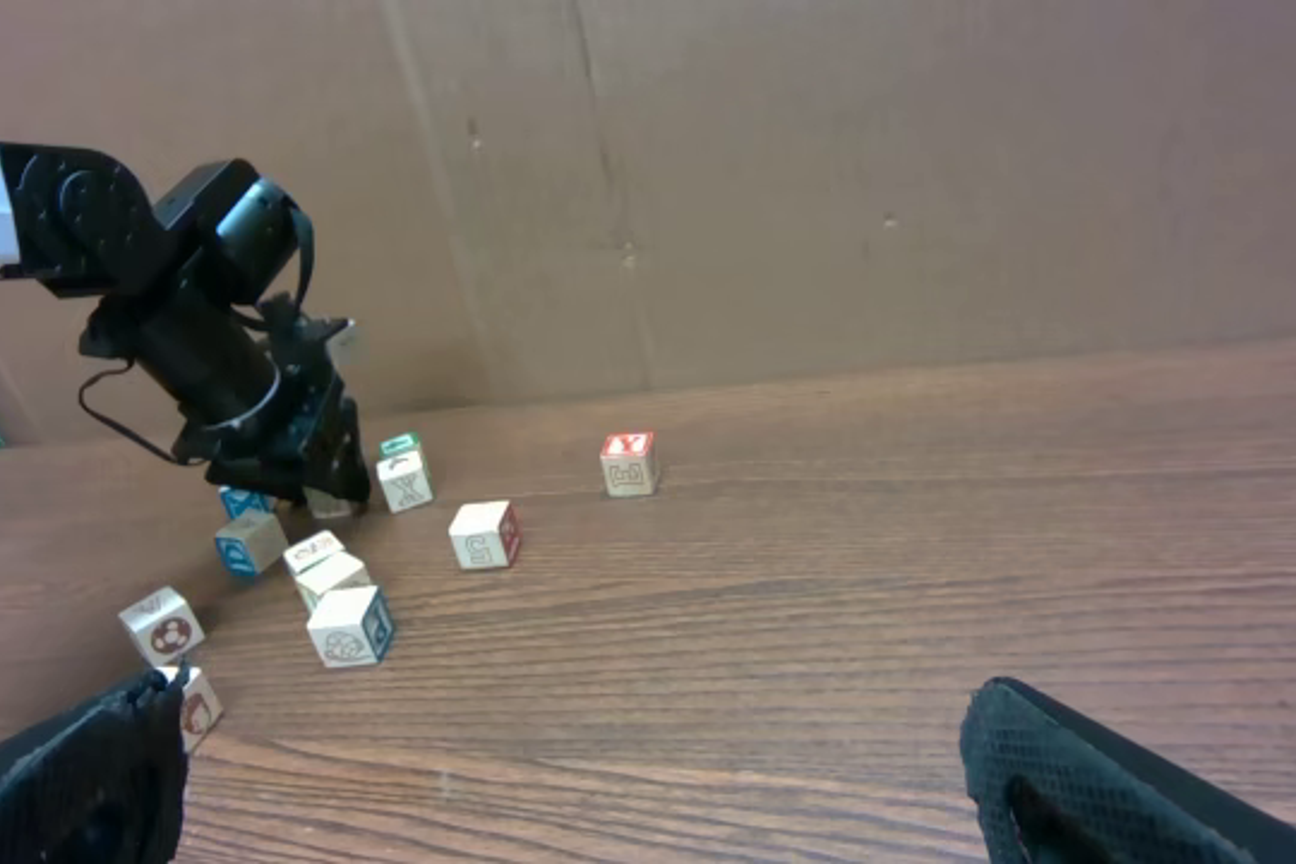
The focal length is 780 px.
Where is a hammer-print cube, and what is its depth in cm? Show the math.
Position in the image: (630, 464)
Edges: (624, 435), (634, 494)
Apparent size = √((634 - 624)² + (494 - 435)²) = 60 px
True size ≈ 3.9 cm
Depth = focal length · true size / apparent size = 780 · 3.9 / 60 = 50.7 cm
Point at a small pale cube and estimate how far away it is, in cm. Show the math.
Position in the image: (351, 627)
Edges: (311, 632), (392, 622)
Apparent size = √((392 - 311)² + (632 - 622)²) = 82 px
True size ≈ 4.1 cm
Depth = focal length · true size / apparent size = 780 · 4.1 / 82 = 39.0 cm
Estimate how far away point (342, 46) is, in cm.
59.1
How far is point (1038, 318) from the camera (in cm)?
55.0
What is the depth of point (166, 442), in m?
0.817
